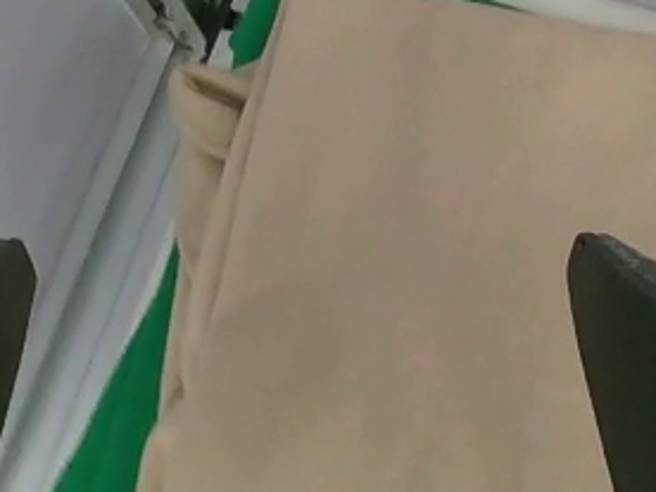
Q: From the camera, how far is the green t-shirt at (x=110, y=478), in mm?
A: approx. 250 mm
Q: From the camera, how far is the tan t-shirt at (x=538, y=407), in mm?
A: approx. 232 mm
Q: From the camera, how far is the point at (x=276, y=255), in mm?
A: approx. 247 mm
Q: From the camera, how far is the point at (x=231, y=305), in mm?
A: approx. 243 mm
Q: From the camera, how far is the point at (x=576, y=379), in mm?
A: approx. 232 mm
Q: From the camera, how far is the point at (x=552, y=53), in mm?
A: approx. 245 mm
